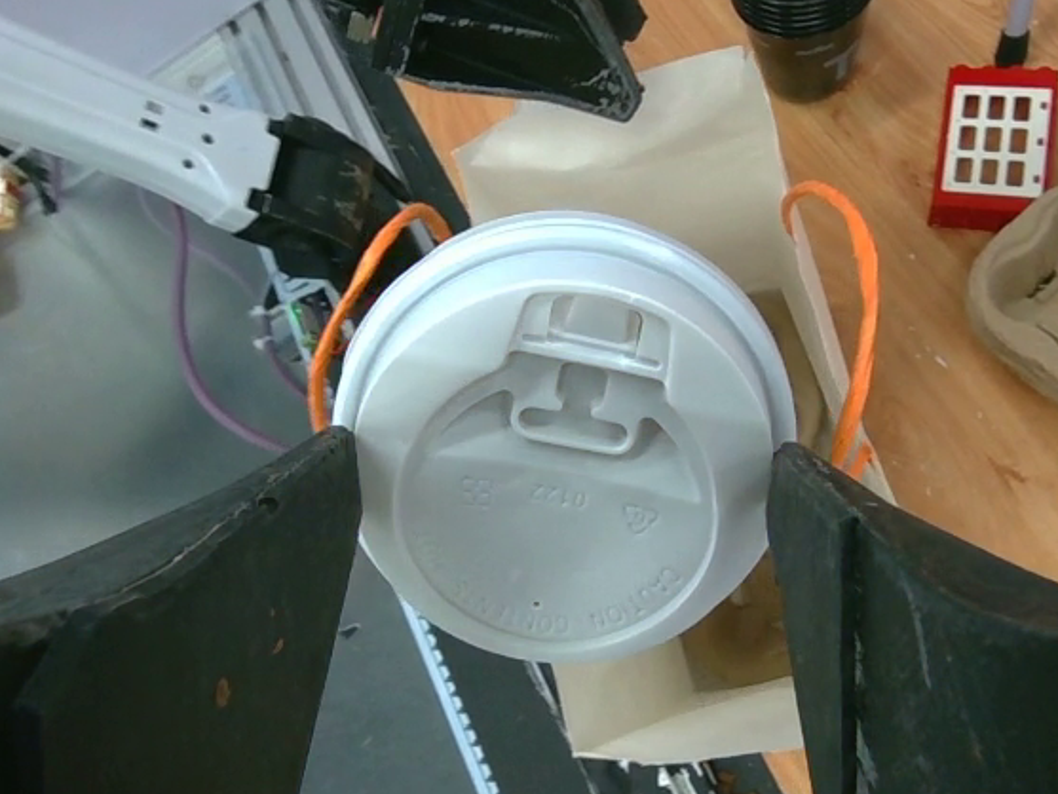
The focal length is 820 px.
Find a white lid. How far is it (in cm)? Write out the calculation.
Position in the image: (566, 403)
Opposite edges: (519, 217), (618, 654)
Apparent size = sqrt((618 - 519)^2 + (654 - 217)^2) = 448 px
Actual size ≈ 8.3 cm
Depth = focal length * actual size / apparent size = 820 * 8.3 / 448 = 15.2 cm
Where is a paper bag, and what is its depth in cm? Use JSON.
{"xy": [679, 170], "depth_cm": 32.5}
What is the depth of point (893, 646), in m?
0.083
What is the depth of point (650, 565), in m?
0.149
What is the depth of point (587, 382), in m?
0.140
